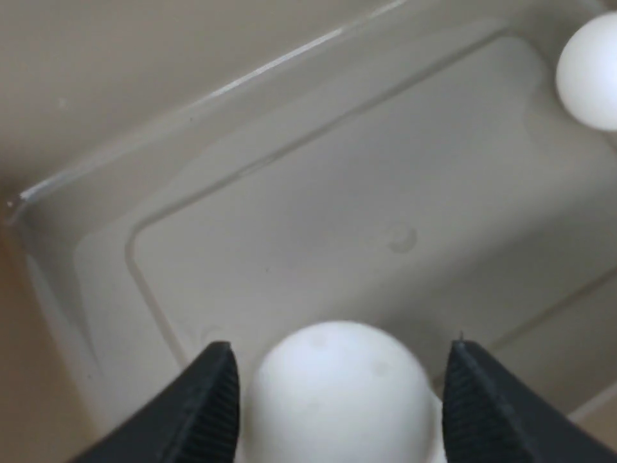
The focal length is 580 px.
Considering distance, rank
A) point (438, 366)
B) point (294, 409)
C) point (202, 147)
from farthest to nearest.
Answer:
point (202, 147), point (438, 366), point (294, 409)

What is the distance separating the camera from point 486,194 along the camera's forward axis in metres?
0.209

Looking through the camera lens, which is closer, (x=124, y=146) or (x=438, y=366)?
(x=438, y=366)

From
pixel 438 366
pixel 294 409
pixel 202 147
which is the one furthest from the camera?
pixel 202 147

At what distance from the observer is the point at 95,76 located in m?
0.189

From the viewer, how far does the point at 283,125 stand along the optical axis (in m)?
0.217

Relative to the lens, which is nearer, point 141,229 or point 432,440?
point 432,440

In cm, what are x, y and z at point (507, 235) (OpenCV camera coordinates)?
(7.1, 0.1, 20.4)

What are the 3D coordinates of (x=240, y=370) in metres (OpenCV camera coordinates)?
(-0.023, 0.046, 0.193)

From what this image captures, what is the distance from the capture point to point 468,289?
0.654 feet

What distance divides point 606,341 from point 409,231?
7.6 cm

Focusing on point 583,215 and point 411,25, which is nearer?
point 583,215

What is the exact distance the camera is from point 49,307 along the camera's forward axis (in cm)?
19.8

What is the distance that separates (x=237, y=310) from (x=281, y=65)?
95 millimetres

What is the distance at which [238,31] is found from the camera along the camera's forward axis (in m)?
0.206

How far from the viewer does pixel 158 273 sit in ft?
0.665

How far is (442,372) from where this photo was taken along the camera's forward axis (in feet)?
0.630

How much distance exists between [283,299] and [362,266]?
0.097 feet

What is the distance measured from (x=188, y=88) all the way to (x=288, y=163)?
0.151ft

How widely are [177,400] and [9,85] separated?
12.7 centimetres

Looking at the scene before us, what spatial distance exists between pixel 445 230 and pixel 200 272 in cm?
8.7

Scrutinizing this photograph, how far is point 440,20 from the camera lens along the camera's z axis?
0.229 metres

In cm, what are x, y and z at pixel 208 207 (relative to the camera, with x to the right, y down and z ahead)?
(-3.6, -0.9, 20.9)
